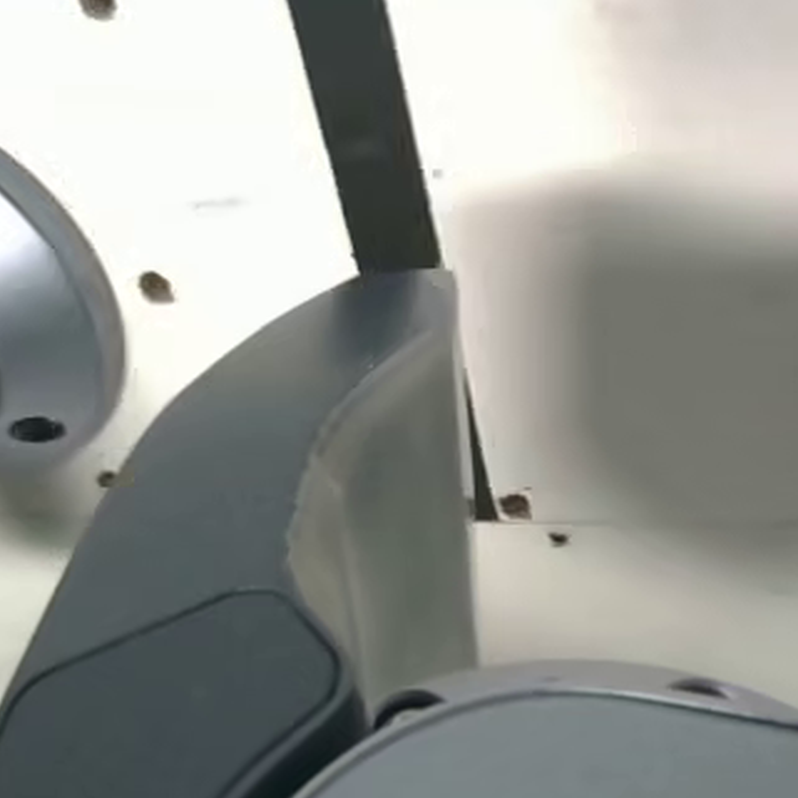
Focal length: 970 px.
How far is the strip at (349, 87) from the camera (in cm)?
20.5
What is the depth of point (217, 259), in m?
0.225
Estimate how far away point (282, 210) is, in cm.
21.4
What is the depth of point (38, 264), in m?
0.222
